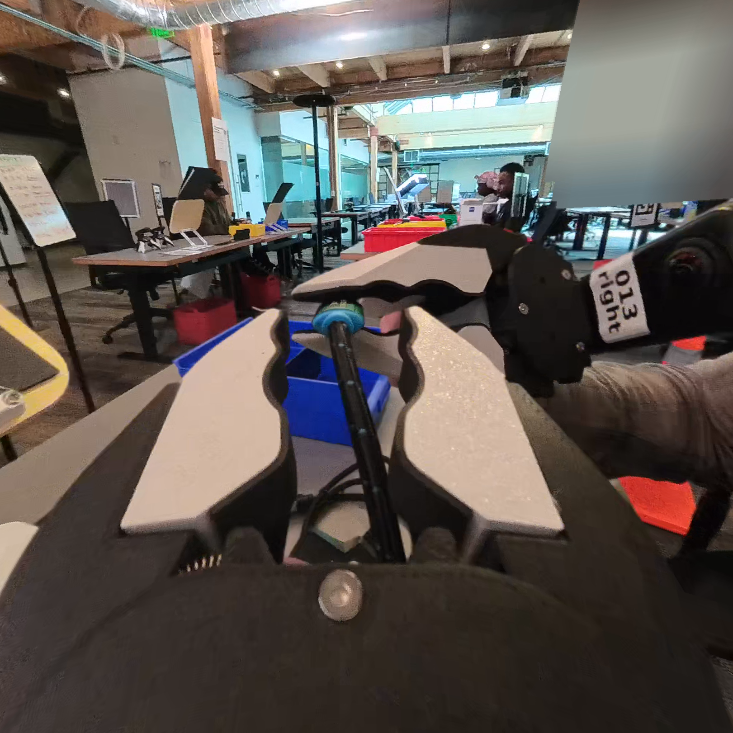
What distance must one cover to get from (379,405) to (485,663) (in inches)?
19.45

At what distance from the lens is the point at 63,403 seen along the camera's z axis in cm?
198.4

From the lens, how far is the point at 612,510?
0.068 metres

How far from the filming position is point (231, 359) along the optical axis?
9.7cm

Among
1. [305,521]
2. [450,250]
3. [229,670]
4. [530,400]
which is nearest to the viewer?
[229,670]

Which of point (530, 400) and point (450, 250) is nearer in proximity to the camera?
point (530, 400)

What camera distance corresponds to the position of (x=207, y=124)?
3.840 metres

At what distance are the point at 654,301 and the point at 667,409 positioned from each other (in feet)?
0.648

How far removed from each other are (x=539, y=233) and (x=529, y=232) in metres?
0.889

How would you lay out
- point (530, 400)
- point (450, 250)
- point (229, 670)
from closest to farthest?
point (229, 670), point (530, 400), point (450, 250)

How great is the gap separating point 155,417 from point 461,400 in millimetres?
70

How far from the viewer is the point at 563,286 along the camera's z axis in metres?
0.202

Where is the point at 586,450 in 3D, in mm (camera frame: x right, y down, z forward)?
(178, 67, 316)

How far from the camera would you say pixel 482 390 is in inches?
3.60

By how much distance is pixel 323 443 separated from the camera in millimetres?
510

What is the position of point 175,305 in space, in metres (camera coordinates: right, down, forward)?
(-2.064, -0.667, 3.729)

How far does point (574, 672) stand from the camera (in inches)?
1.84

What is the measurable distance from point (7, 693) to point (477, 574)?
0.060 m

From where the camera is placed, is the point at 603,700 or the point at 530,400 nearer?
the point at 603,700

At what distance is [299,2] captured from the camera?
2.962 metres

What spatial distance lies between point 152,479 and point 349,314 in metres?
0.091

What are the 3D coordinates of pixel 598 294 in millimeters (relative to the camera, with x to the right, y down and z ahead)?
(121, -39, 199)
